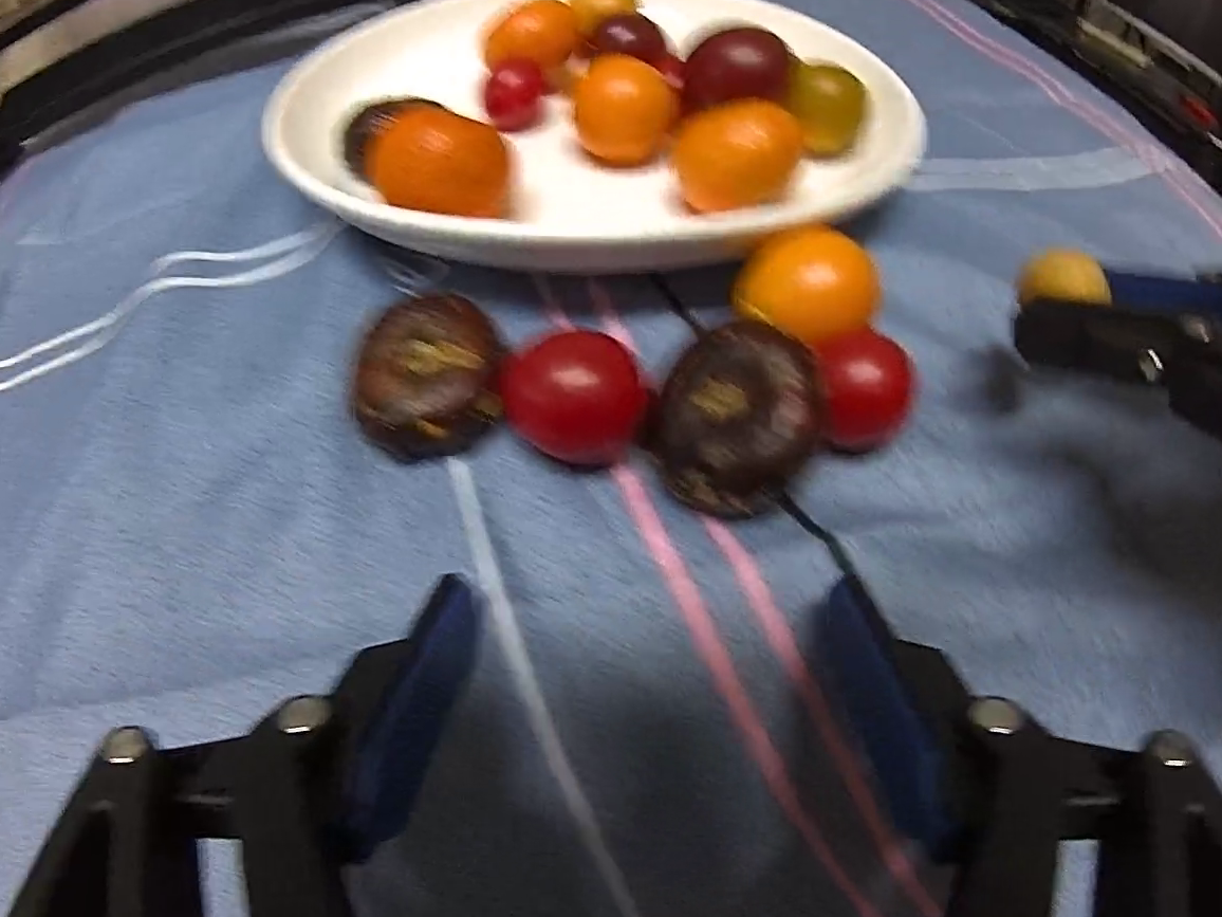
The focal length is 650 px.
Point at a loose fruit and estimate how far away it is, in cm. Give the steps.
Pixel: (574, 396)
Edge pixels: (505, 365), (642, 423)
Size in pixels = √((642 − 505)² + (423 − 365)²) = 149 px
True size ≈ 3.3 cm
Distance from the camera = focal length × true size / size in pixels = 650 × 3.3 / 149 = 14.4 cm
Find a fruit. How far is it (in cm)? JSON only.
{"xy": [1062, 279], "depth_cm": 13.2}
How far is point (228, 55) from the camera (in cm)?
32.0
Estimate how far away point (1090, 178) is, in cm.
26.3
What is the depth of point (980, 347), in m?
0.18
